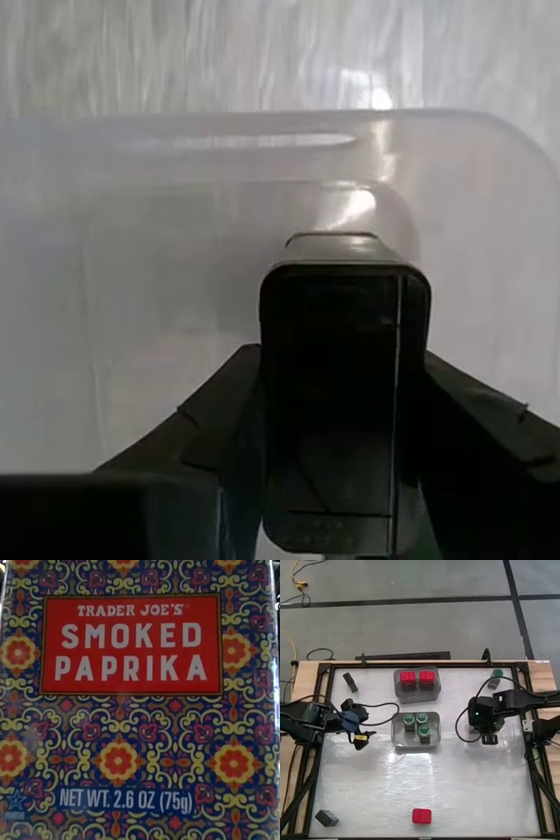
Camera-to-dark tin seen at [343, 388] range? 8.9 cm
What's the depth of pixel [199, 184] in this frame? 18.2 cm
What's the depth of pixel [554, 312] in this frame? 19.1 cm
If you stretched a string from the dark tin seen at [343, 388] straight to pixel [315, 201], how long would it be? 10.7 cm
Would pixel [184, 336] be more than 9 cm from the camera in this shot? yes
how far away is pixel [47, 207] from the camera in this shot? 18.2 cm
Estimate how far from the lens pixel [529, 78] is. 18.1 cm
